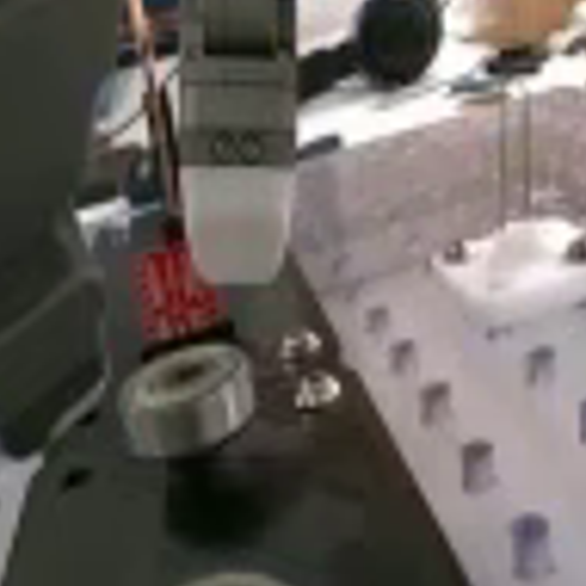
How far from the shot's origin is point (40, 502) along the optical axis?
0.542ft

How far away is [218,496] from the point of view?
15.0 centimetres

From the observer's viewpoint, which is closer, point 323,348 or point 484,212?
point 323,348

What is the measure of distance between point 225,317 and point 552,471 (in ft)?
0.300

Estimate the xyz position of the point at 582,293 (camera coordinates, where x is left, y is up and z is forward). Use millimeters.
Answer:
(-71, 0, 202)

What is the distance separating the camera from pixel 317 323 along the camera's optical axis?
21.0 cm

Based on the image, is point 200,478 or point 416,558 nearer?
point 416,558

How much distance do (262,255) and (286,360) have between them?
49 mm

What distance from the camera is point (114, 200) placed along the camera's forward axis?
2.693 feet

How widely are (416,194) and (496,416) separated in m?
0.164

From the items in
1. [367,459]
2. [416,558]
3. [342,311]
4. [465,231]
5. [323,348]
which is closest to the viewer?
[416,558]

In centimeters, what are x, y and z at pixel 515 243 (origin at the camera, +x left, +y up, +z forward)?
(-5.9, 1.0, 21.9)

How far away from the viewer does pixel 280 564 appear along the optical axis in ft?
0.424

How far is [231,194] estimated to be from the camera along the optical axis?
14.5cm

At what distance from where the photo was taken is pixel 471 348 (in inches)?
7.71

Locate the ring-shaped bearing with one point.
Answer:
(188, 397)

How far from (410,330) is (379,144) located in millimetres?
221

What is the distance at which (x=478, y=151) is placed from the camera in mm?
364
